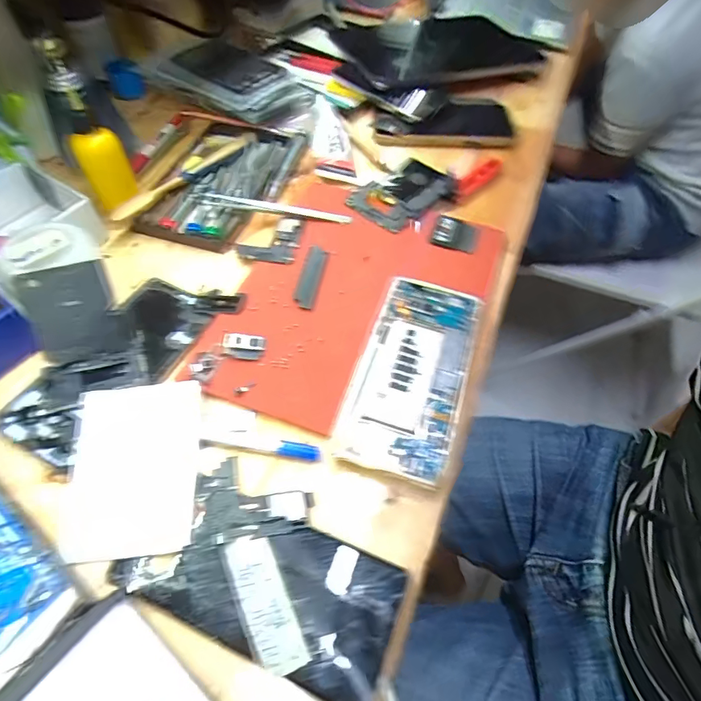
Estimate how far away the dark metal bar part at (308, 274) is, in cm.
35.8
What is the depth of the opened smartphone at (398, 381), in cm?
30.8
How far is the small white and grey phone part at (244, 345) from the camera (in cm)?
31.5
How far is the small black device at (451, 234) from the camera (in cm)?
39.2
